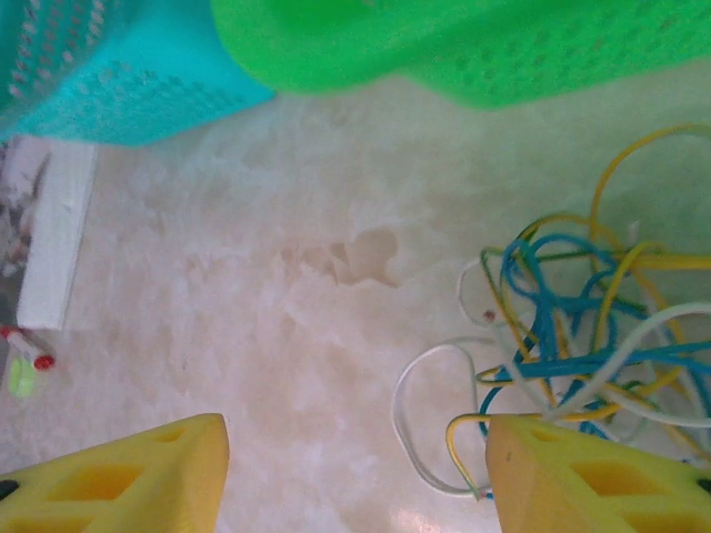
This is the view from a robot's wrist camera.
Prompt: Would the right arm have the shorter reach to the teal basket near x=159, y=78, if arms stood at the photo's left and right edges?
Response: no

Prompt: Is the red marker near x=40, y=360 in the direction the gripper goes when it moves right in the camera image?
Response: no

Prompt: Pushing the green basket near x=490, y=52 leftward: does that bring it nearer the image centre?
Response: yes

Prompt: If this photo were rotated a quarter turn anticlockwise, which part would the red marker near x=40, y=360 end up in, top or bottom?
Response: bottom

